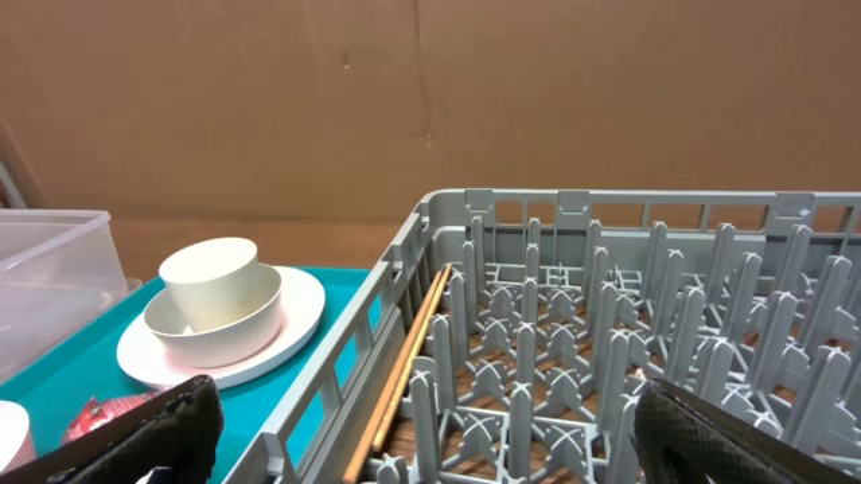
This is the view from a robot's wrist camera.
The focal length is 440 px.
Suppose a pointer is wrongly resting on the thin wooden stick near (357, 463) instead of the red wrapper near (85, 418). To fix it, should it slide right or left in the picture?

Left

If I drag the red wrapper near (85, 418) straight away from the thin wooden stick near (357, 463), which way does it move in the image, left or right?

Left

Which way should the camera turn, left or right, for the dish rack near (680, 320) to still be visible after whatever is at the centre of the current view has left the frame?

Right

